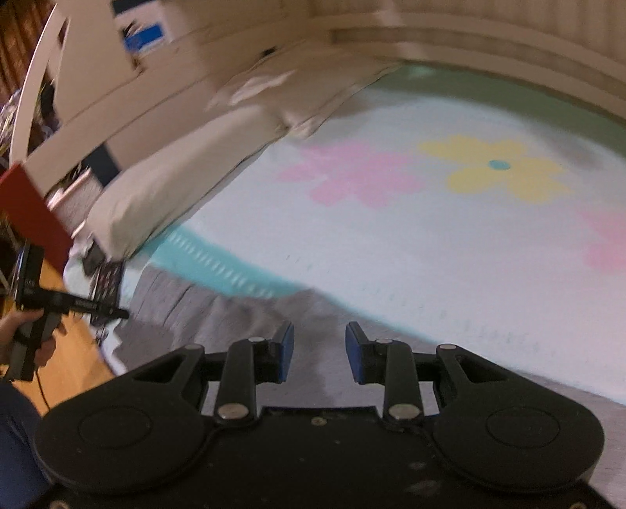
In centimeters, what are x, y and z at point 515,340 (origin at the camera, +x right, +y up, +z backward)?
(23.8, -9.6, -28.9)

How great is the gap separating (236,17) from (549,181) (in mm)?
1044

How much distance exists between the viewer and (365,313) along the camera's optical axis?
0.367 meters

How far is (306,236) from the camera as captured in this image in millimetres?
472

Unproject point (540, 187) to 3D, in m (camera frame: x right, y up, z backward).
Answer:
(0.435, 0.146, -0.439)

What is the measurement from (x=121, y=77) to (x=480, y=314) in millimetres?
1003

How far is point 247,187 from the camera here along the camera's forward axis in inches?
23.46

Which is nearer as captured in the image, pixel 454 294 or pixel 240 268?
pixel 454 294

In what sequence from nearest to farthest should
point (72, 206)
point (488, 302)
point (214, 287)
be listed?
1. point (488, 302)
2. point (214, 287)
3. point (72, 206)

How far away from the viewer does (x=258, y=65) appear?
84.3 cm

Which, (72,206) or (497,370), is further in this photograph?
(72,206)

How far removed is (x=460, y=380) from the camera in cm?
6.6

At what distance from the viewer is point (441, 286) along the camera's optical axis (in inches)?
14.43

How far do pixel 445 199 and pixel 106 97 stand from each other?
90.2cm

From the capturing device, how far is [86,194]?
2.118 feet

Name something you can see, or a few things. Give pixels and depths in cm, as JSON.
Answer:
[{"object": "pants", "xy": [218, 317], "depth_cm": 37.1}]

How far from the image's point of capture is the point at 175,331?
36.8 cm

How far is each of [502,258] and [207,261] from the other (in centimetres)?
47.5
